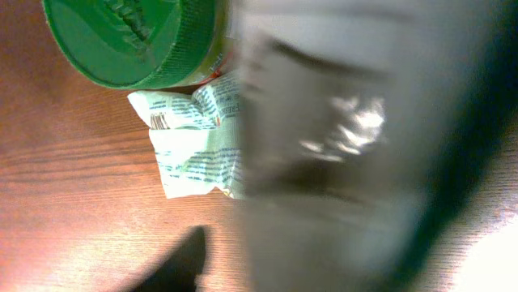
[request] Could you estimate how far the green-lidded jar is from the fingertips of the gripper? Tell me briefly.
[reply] The green-lidded jar is 0.085 m away.
